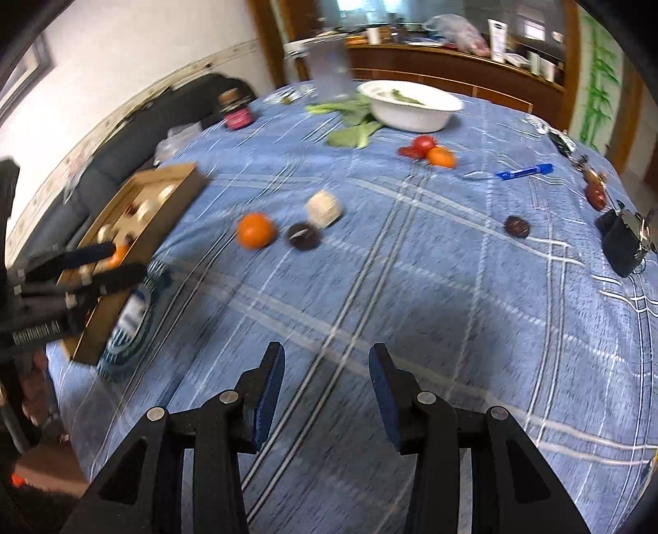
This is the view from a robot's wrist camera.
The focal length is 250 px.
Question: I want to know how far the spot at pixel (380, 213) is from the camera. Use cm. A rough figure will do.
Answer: 22 cm.

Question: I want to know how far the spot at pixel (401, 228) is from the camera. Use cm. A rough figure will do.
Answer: 21 cm.

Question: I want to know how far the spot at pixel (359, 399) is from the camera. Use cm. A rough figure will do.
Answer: 14 cm.

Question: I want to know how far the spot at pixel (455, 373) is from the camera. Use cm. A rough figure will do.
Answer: 14 cm.

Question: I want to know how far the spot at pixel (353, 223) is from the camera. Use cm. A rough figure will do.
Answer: 22 cm.

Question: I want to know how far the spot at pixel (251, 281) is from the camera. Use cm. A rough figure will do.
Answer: 21 cm.

